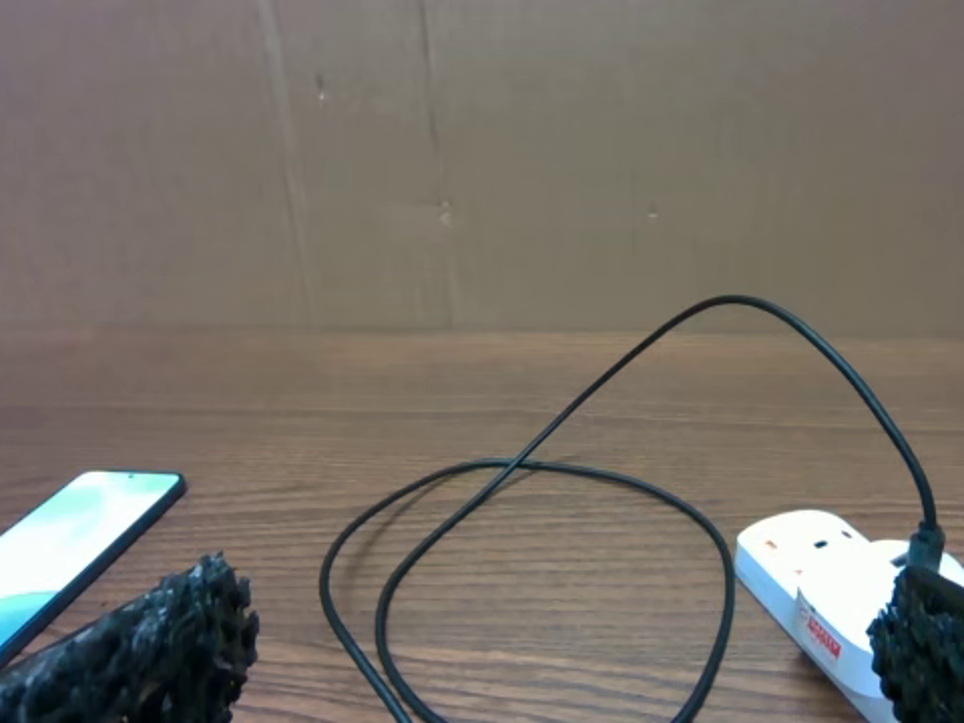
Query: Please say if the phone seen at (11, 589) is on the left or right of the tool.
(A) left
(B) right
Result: (A)
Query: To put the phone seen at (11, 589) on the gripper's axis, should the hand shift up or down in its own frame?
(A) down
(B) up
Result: (A)
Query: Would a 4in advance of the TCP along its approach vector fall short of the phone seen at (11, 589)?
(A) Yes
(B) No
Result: (A)
